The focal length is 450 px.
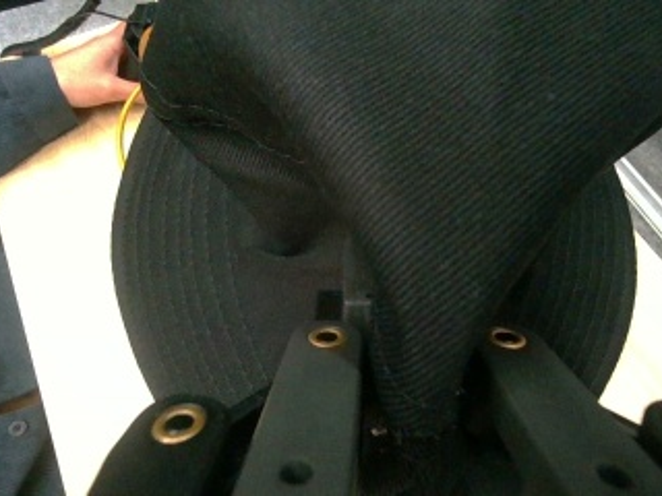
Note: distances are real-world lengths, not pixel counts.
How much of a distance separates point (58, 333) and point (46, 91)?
0.25 m

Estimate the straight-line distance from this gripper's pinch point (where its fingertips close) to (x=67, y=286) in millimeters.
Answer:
435

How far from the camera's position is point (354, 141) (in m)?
0.07

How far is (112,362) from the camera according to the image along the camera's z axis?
42.0 centimetres

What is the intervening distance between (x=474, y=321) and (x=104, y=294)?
0.45 m

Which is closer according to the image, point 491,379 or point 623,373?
point 491,379

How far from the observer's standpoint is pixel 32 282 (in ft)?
1.48

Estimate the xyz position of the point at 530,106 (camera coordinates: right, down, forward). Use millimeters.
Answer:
(28, -20, 62)

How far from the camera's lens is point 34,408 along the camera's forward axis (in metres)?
0.40

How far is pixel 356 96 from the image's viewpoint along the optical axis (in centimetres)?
6.7

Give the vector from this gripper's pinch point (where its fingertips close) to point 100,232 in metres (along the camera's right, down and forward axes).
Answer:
(-0.252, -0.023, 0.362)

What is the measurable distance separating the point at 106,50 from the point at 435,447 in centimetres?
53.0

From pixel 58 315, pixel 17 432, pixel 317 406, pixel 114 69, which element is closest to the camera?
pixel 317 406

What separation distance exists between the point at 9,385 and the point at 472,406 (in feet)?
1.59

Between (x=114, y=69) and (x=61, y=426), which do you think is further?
(x=114, y=69)

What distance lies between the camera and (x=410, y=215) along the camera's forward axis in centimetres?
6.4

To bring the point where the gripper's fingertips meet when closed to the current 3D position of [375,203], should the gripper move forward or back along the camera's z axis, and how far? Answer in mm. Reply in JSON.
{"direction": "back", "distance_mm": 46}

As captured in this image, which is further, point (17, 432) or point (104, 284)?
point (104, 284)

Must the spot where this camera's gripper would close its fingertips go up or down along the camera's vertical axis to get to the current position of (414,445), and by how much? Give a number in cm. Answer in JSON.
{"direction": "down", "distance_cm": 2.7}

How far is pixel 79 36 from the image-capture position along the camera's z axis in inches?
20.90

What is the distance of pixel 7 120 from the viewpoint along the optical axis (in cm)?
46.8

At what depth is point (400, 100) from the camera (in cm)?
6.6

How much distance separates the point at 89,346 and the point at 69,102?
0.856ft

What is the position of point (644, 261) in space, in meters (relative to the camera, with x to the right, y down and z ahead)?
(0.334, 0.014, 0.466)

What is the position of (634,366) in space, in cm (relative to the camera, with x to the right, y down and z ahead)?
(29.1, 11.4, 42.0)

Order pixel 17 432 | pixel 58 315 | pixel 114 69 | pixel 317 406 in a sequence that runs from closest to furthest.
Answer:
pixel 317 406 < pixel 17 432 < pixel 58 315 < pixel 114 69

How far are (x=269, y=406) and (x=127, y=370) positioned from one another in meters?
0.41
